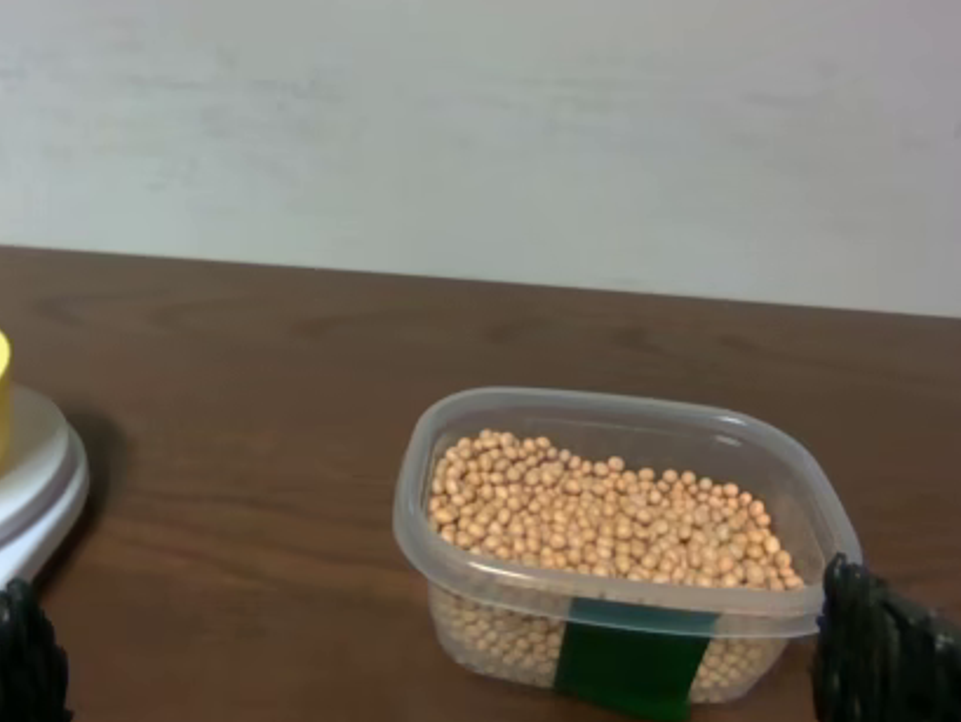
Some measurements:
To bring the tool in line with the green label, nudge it right.
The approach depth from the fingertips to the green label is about 12.8 cm.
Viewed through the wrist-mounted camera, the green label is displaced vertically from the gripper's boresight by 12.7 cm down.
